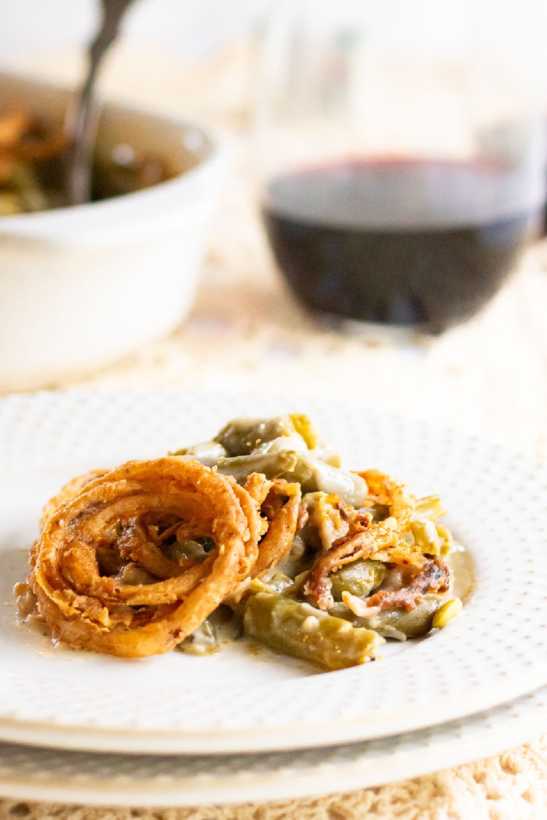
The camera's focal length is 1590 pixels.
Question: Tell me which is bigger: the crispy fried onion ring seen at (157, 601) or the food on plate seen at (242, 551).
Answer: The food on plate.

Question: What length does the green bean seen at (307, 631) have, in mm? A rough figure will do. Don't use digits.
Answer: Thirty-four millimetres.

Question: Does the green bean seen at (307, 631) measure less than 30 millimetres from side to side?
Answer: Yep.

